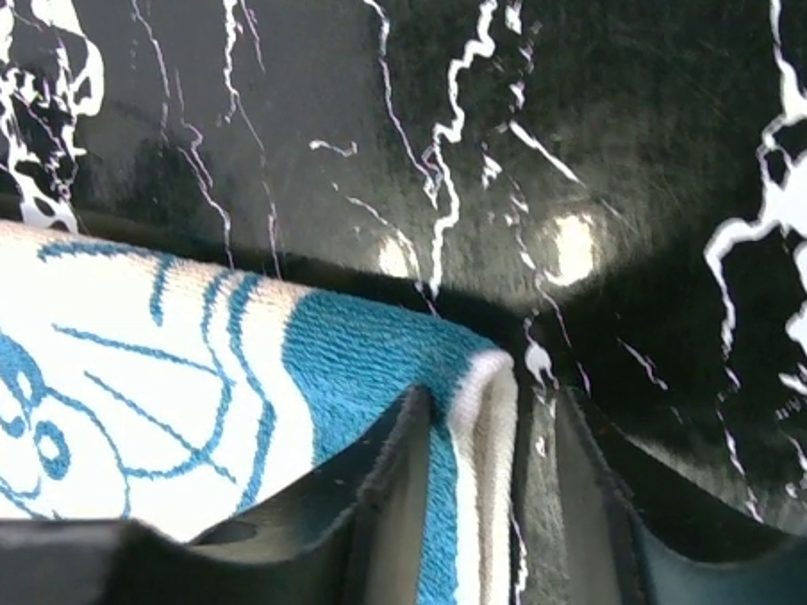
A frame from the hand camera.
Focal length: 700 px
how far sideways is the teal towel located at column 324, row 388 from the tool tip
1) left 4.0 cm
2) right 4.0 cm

1) left 4.0 cm

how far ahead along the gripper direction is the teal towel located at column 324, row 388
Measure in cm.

1.1 cm

